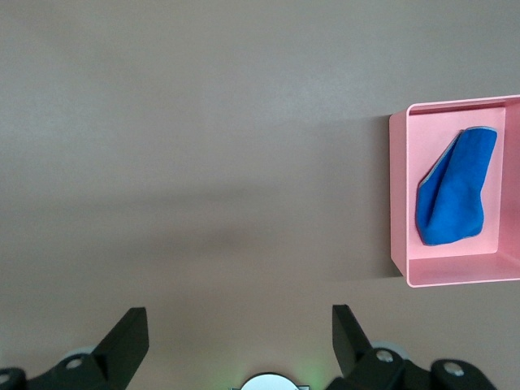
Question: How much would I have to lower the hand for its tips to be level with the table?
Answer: 0.480m

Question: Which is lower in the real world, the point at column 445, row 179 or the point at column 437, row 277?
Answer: The point at column 445, row 179

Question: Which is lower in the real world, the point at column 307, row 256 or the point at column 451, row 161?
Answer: The point at column 307, row 256

